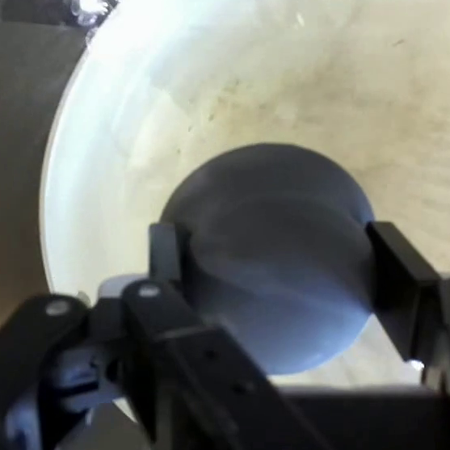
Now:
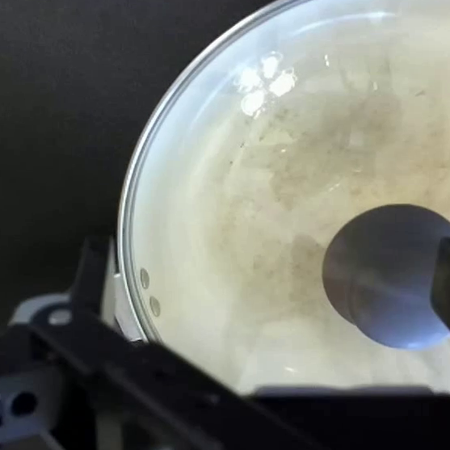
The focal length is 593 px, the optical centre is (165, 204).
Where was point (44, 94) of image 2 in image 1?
[7, 109]
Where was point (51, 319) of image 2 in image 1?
on the gripper
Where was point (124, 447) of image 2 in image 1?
on the gripper
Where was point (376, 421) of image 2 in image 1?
on the gripper
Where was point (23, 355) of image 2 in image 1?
on the gripper
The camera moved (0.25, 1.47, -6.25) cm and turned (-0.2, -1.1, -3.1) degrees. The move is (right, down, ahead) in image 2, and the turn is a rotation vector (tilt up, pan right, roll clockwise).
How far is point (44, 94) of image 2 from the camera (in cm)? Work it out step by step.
Match in image 1: (7, 109)
Lens distortion: small
Without the rotation = (7, 109) rotated by (0.2, 1.1, 3.1) degrees = (24, 99)
Parallax in x = 24 − 44 = -20 px
Pixels from centre = 24 − 165 = -141 px
Depth = (focal length × move right − pixels from centre × move ahead) ÷ parallax = (593 × 0.25 − (-141) × (-6.25)) ÷ (-20) = (148.25 − 881.25) ÷ (-20) = -733 ÷ (-20) = 36.6 cm
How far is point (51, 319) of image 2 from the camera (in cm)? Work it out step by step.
Match in image 1: it moves with the camera, so can't triangulate
Depth by eye ≈ 11.4 cm
